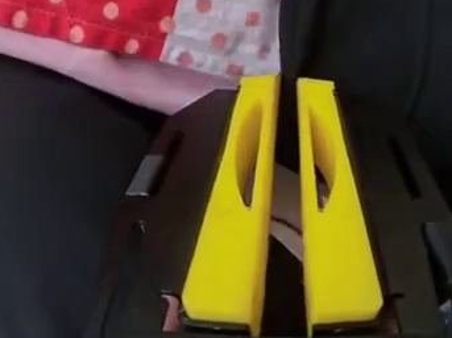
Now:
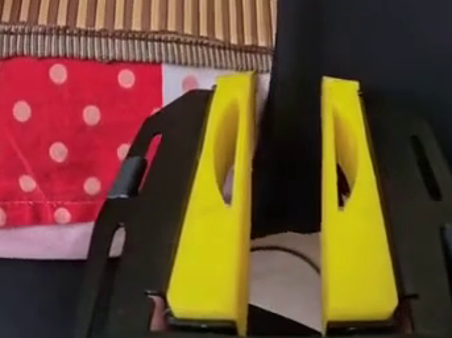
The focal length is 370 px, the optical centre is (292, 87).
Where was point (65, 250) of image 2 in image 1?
[69, 66]
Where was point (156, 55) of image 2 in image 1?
out of view
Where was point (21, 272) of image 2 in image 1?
[22, 73]
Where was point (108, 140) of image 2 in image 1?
out of view
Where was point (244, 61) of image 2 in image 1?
out of view
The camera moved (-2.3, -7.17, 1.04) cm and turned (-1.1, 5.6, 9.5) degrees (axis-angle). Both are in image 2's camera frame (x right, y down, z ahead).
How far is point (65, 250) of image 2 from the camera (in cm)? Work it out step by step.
In image 1: (69, 66)
Lens distortion: too large to triangulate
Depth ~ 14.8 cm
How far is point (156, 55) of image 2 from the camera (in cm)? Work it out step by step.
In image 1: out of view, so can't triangulate
Depth ~ 16.7 cm
